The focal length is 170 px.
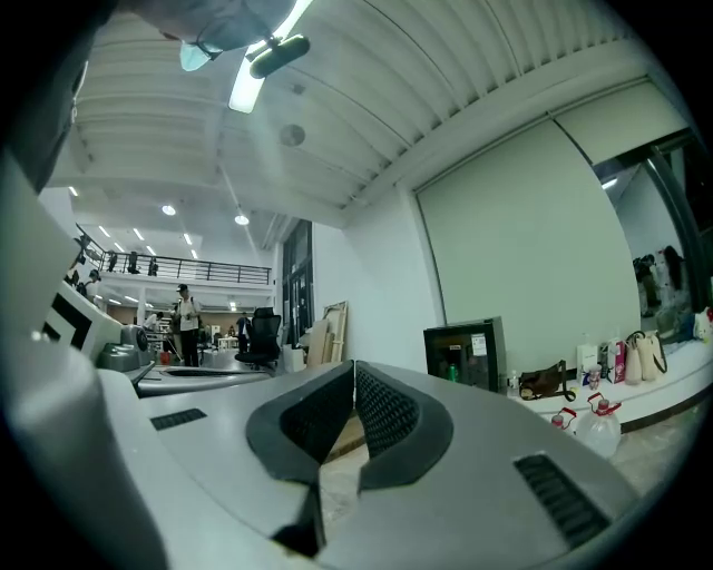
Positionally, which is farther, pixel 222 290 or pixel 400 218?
pixel 222 290

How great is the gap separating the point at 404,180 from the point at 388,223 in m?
0.553

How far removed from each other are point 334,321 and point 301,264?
2900mm

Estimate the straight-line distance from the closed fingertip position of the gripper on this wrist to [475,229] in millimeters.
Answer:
1745

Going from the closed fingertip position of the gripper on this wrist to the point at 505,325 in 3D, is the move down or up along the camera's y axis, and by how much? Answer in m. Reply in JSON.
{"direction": "down", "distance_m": 0.312}

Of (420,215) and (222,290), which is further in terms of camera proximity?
(222,290)

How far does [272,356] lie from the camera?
214.8 cm

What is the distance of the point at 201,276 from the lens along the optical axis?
557.9 cm

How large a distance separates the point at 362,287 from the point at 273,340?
153.4 cm

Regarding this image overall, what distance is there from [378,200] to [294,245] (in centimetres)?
452.9

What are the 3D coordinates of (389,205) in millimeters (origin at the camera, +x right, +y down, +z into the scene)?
(407, -965, 2005)

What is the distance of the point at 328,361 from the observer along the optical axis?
7.477 ft

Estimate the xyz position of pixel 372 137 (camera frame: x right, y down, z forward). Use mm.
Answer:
(164, -1542, 1470)

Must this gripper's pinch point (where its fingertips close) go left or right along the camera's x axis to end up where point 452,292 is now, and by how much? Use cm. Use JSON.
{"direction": "right", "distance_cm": 92.6}

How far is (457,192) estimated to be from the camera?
147.7cm

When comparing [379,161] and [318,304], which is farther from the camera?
[318,304]

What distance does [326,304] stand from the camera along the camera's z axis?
2.952m

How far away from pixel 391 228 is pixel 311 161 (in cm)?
124.9

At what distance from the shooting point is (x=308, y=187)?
6.796ft

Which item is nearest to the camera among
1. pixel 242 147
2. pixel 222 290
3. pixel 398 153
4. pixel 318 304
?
pixel 242 147

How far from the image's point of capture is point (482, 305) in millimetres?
1259

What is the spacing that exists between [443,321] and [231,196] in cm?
278.8

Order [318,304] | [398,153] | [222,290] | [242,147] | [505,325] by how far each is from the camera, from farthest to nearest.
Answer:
[222,290] → [318,304] → [398,153] → [242,147] → [505,325]

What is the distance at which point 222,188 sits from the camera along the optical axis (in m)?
1.559

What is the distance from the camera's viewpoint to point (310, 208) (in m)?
2.270

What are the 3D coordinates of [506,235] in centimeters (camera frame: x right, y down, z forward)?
(127.1, -39.1, 112.8)

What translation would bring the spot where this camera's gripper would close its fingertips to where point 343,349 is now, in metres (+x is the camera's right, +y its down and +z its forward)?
(-0.201, 0.984, 2.345)
